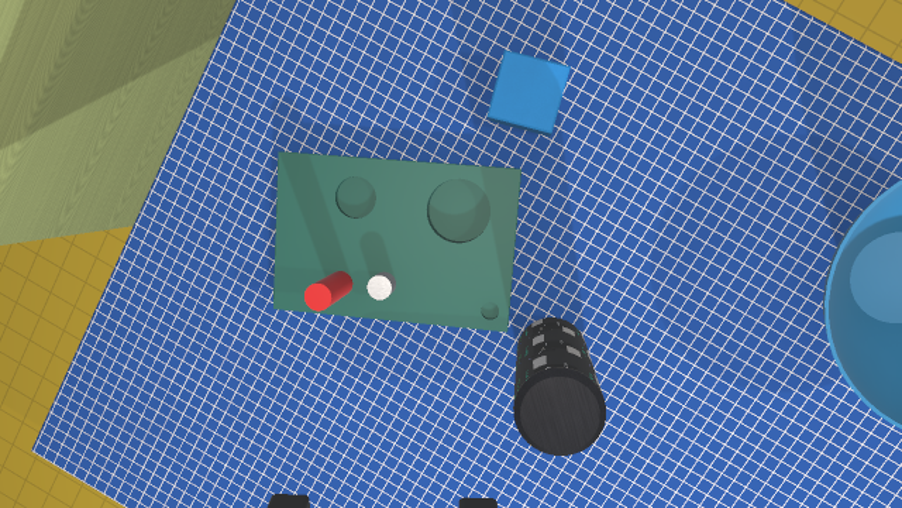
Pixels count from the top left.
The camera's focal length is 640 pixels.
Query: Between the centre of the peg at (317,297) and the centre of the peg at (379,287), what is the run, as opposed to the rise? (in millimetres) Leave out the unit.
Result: 35
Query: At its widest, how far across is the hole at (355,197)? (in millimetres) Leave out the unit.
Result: 32
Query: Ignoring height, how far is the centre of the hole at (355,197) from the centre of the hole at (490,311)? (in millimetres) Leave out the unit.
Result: 133
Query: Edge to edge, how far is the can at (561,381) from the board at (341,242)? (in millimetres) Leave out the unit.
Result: 11
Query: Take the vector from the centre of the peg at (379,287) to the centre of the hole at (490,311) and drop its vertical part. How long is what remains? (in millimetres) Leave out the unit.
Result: 84
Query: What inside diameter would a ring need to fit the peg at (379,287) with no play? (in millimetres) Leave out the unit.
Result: 18
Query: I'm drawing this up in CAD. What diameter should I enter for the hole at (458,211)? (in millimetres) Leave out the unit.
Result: 48
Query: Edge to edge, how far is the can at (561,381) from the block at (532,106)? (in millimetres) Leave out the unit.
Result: 136
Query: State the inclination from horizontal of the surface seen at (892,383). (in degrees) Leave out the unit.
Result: 59
